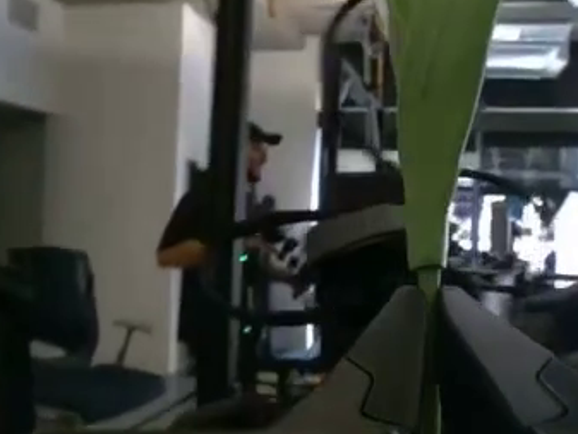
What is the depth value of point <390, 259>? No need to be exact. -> 0.2 m
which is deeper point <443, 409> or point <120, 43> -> point <120, 43>
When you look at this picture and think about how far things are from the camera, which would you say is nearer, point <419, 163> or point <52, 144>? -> point <419, 163>
